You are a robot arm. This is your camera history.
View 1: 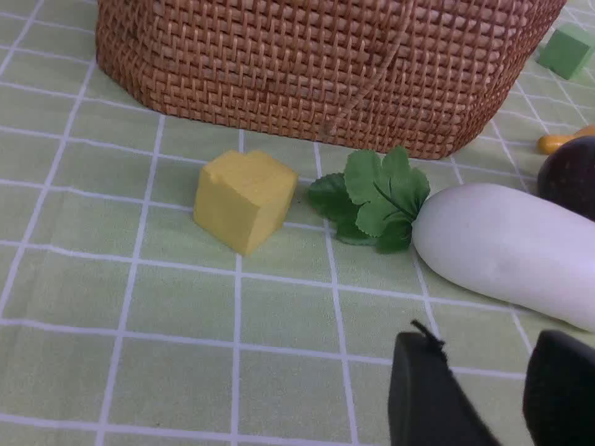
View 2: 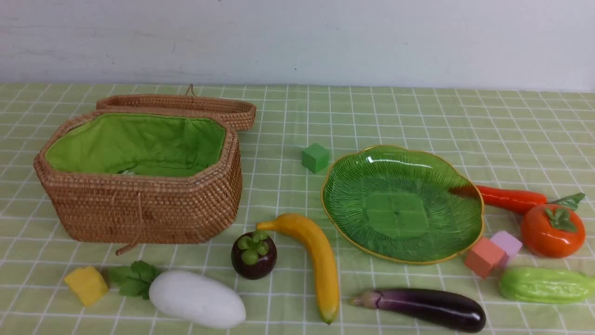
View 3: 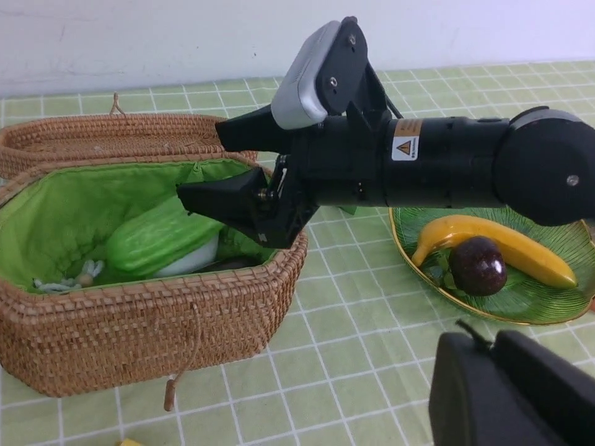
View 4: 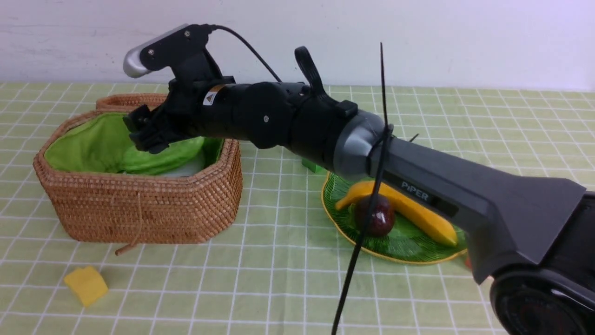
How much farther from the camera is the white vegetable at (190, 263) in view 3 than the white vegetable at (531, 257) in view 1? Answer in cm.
25
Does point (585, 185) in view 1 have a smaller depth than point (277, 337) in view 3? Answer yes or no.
Yes
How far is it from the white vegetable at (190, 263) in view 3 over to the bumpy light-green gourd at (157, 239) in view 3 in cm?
4
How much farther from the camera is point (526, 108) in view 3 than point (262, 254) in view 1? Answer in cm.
71
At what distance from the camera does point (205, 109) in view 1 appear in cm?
32
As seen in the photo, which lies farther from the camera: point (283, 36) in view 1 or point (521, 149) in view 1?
point (521, 149) in view 1
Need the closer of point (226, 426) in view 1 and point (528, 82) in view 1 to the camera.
point (226, 426) in view 1
